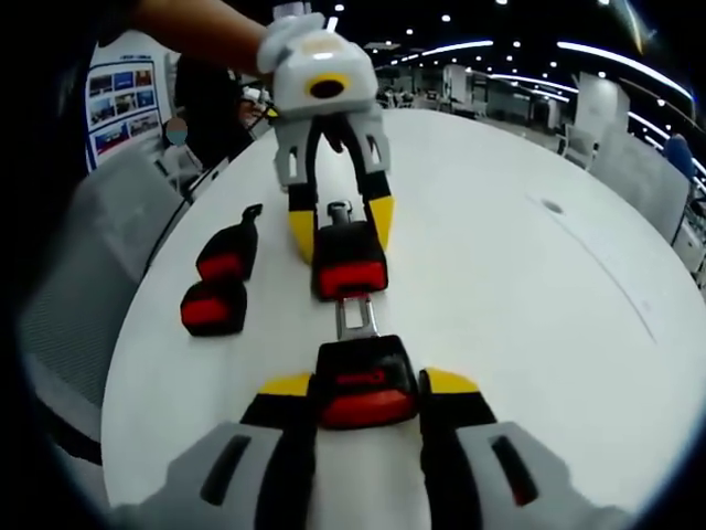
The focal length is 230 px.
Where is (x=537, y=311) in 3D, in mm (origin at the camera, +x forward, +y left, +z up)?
(146, -143, -33)

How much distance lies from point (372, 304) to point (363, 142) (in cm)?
12.8

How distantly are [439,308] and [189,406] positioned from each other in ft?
0.635

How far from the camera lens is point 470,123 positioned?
0.869 m

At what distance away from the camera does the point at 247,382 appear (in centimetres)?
12.5

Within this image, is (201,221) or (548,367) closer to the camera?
(548,367)

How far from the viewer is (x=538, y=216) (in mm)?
249

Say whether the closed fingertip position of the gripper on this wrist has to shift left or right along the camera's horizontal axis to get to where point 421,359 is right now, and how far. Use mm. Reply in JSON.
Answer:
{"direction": "right", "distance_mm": 34}

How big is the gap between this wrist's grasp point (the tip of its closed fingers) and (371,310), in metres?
0.045

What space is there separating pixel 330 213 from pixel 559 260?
262mm

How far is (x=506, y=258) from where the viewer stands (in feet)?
0.627

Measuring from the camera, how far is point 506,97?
132.05 inches

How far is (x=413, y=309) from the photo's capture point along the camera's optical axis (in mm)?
160

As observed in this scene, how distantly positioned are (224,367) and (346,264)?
0.113 meters

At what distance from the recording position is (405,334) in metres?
0.147

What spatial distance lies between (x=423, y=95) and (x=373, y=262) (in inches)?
225.40

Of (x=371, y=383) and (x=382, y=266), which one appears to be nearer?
(x=371, y=383)

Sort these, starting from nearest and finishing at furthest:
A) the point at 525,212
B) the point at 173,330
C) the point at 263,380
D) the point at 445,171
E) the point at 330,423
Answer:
the point at 330,423, the point at 263,380, the point at 173,330, the point at 525,212, the point at 445,171

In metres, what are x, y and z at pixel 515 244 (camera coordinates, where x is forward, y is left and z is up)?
(0.206, -0.165, 0.028)

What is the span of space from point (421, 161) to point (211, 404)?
1.507 ft

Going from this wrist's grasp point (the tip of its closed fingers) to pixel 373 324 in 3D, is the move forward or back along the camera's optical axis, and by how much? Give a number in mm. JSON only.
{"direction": "forward", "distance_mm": 21}

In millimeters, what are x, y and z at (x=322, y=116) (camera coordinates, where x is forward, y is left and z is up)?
(157, 30, 125)

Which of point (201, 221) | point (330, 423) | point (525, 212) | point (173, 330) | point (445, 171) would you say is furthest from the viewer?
point (445, 171)

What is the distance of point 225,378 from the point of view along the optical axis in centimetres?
12.6

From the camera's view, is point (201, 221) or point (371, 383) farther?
point (201, 221)

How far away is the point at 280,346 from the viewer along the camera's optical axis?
0.474 ft

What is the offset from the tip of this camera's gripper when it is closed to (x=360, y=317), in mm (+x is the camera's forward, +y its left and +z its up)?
(28, 4, 31)
